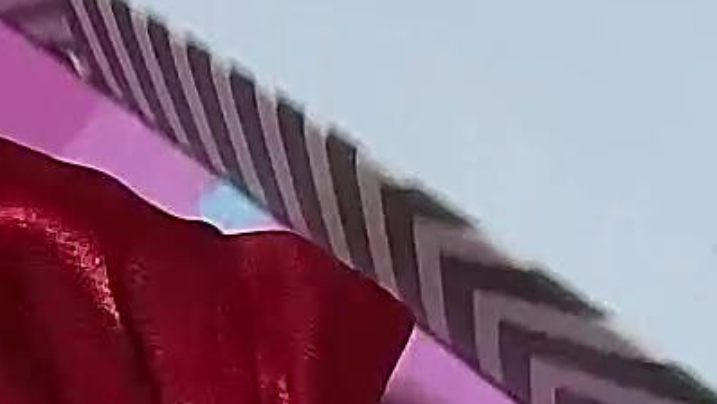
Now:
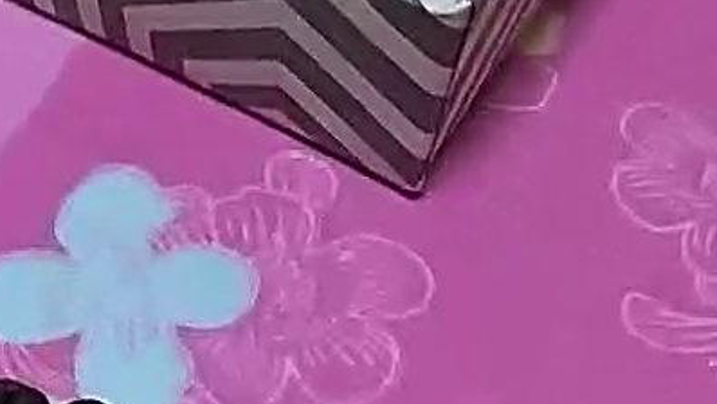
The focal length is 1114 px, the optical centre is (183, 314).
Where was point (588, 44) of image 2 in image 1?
out of view
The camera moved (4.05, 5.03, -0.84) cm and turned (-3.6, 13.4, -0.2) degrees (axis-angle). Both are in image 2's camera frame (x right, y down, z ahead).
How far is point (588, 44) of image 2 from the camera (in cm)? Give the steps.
In image 1: out of view, so can't triangulate
Depth by eye ≈ 18.5 cm
